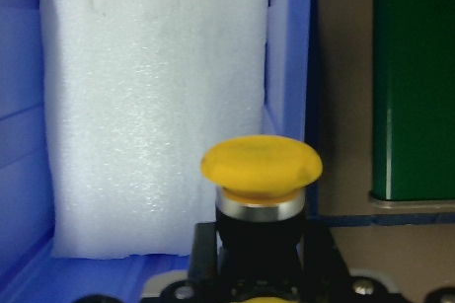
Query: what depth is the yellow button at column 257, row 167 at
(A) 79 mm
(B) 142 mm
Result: (B) 142 mm
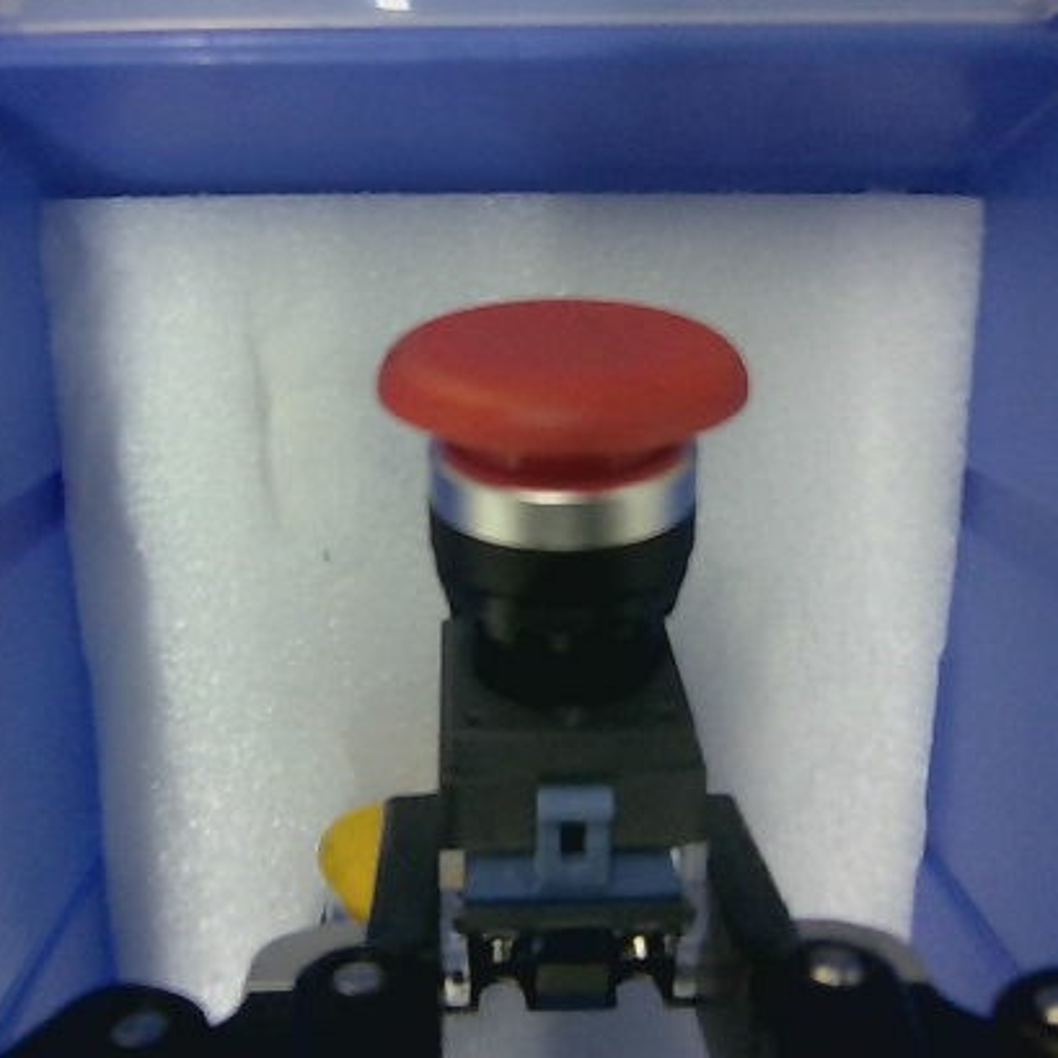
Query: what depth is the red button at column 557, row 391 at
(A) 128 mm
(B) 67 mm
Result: (A) 128 mm
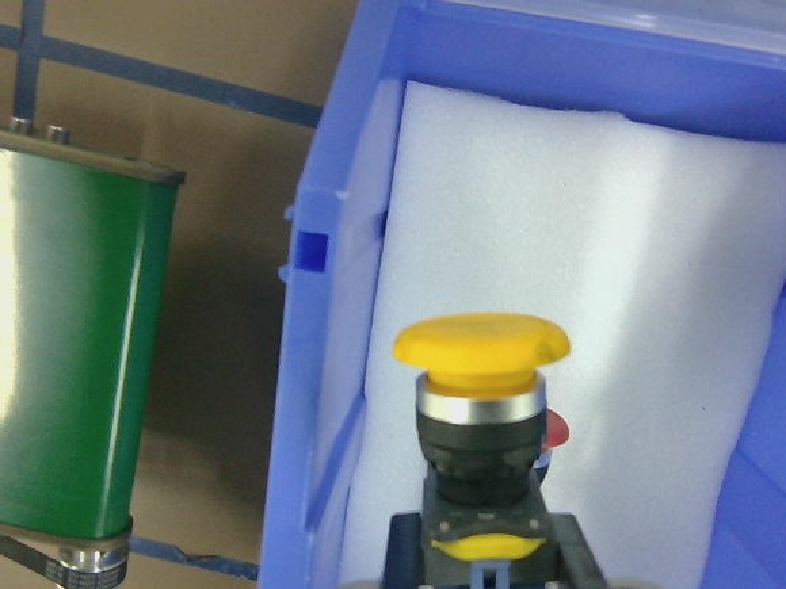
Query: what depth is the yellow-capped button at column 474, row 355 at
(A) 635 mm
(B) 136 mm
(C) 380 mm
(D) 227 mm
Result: (B) 136 mm
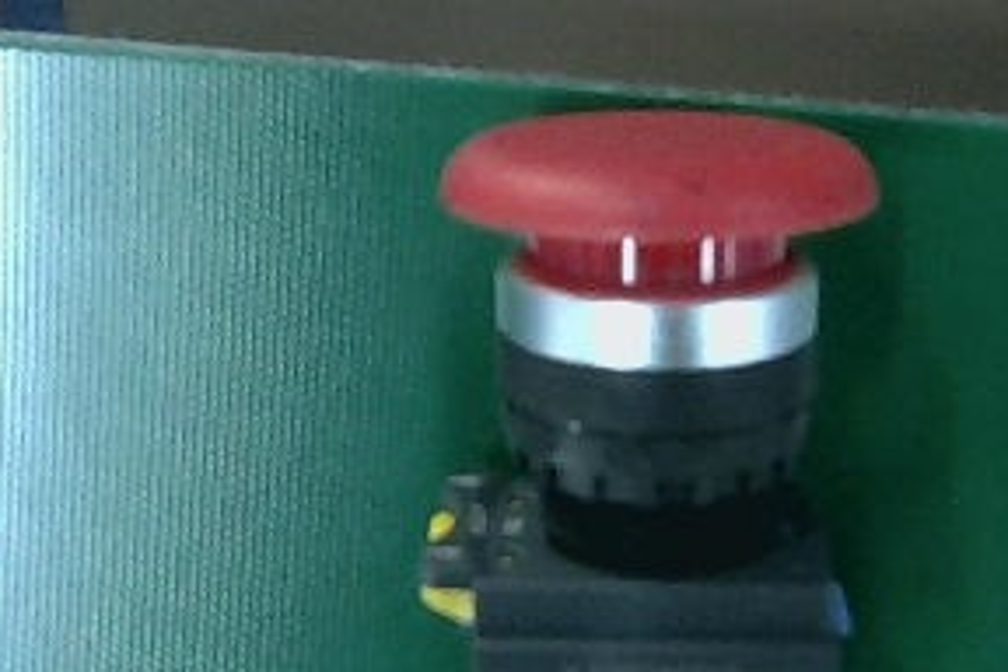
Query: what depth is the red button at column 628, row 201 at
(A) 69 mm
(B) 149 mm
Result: (B) 149 mm
